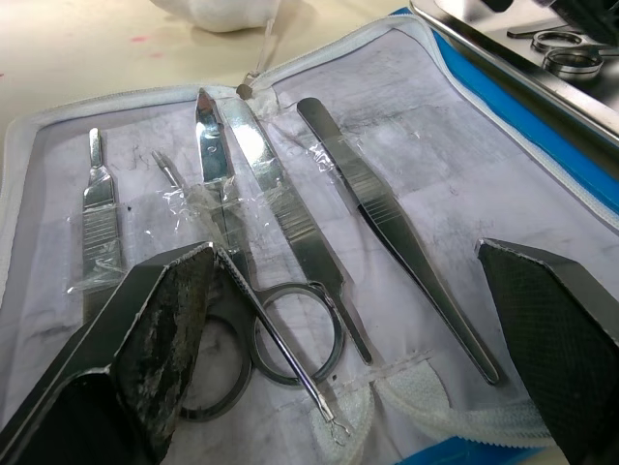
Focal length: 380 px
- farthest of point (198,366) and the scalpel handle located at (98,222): scalpel handle located at (98,222)
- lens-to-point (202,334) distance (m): 0.092
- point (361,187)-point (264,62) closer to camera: point (361,187)
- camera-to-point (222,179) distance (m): 0.126
